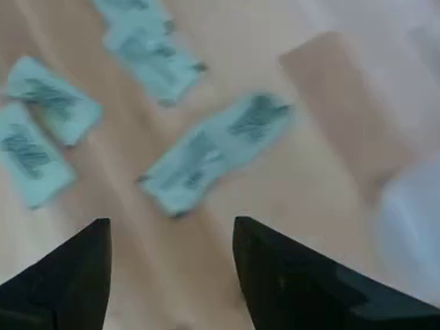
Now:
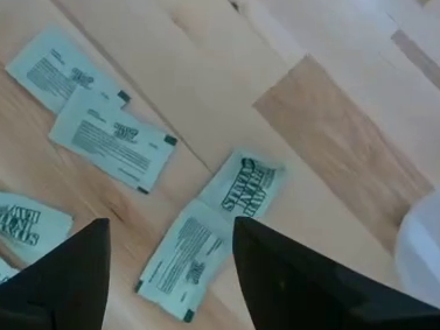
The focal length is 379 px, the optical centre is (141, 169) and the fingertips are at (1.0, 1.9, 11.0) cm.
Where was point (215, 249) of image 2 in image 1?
[216, 160]
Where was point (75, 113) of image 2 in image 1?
[126, 28]
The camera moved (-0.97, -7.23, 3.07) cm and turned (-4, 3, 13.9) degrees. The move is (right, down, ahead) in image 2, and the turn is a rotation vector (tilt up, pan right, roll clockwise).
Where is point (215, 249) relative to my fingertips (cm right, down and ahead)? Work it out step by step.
Match in image 1: (216, 160)
Lens distortion: small
Corrected for the turn = (216, 160) rotated by (4, -3, -13.9) degrees = (189, 119)
Parallax in y = 119 - 249 = -130 px
Pixels from centre = 119 - 169 = -50 px
Depth = (focal length * move down - pixels from centre * move ahead) / parallax = (379 * (-7.23) - (-50) * 3.07) / (-130) = (-2740.17 - (-153.5)) / (-130) = -2586.67 / (-130) = 19.9 cm
Right of the camera = (x - centre x) * depth / focal length = (215 - 141) * 19.9 / 379 = 3.9 cm
Down from the camera = (y - centre y) * depth / focal length = (249 - 169) * 19.9 / 379 = 4.2 cm
Offset = (right, down, depth) - fingertips = (3.9, 4.2, 19.9) - (1.0, 1.9, 11.0) = (2.9, 2.3, 8.9) cm
Would closing now pinch that exact spot? no
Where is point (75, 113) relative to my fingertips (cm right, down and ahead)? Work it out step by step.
Match in image 1: (126, 28)
Lens distortion: small
Corrected for the turn = (126, 28) rotated by (4, -3, -13.9) degrees = (68, 7)
Parallax in y = 7 - 113 = -106 px
Pixels from centre = 7 - 169 = -162 px
Depth = (focal length * move down - pixels from centre * move ahead) / parallax = (379 * (-7.23) - (-162) * 3.07) / (-106) = (-2740.17 - (-497.34)) / (-106) = -2242.83 / (-106) = 21.2 cm
Right of the camera = (x - centre x) * depth / focal length = (75 - 141) * 21.2 / 379 = -3.7 cm
Down from the camera = (y - centre y) * depth / focal length = (113 - 169) * 21.2 / 379 = -3.1 cm
Offset = (right, down, depth) - fingertips = (-3.7, -3.1, 21.2) - (1.0, 1.9, 11.0) = (-4.7, -5.0, 10.2) cm
Would closing now pinch that exact spot? no
